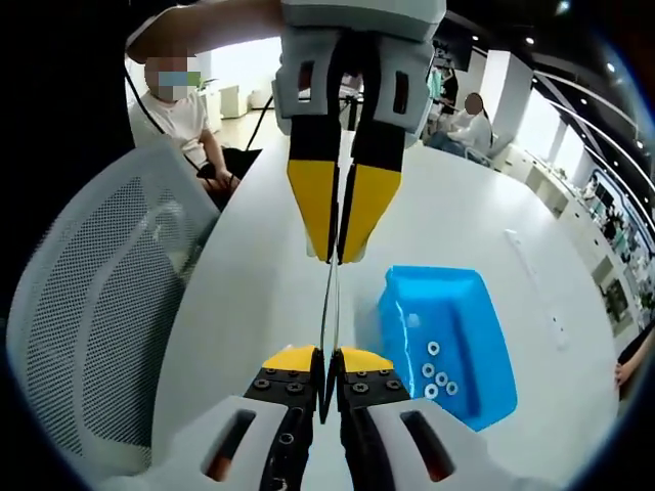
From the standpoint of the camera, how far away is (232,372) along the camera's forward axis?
0.162m

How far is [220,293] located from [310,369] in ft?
0.581

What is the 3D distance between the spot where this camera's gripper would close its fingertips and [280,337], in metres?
0.088

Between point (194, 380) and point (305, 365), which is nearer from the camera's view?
point (305, 365)

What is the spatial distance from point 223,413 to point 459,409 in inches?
8.70

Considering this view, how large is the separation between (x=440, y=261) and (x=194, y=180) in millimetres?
376

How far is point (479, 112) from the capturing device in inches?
54.20

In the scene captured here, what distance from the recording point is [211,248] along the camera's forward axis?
258 mm

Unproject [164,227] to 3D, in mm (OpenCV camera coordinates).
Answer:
(-210, -29, 217)

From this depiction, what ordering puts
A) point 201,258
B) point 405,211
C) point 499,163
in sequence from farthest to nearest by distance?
point 499,163, point 405,211, point 201,258

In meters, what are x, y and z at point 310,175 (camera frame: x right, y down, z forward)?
(-0.008, -0.032, 0.088)

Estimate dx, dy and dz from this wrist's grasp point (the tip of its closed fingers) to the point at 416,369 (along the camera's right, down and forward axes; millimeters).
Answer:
(81, 56, 53)

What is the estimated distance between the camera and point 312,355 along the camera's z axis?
9.4cm

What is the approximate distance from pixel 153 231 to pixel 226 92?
4.141m

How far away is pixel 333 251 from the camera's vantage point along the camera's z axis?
0.100 metres

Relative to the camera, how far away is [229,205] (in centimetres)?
32.4

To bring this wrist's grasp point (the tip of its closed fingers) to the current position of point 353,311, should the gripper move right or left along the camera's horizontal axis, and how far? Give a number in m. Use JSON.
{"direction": "right", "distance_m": 0.021}

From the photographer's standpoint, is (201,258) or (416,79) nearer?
(416,79)

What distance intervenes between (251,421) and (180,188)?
296 millimetres

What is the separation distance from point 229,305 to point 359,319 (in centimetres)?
13.9

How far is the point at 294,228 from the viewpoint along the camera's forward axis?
0.300 metres

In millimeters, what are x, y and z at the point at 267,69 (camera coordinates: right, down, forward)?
(-1200, -3521, 2973)

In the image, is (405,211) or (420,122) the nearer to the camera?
(420,122)

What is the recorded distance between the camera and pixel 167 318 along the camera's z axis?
0.201 meters

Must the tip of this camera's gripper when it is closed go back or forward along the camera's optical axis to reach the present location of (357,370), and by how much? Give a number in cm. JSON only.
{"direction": "back", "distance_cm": 4.5}

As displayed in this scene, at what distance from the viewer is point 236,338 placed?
186mm

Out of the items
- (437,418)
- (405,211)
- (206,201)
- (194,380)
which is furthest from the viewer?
(405,211)
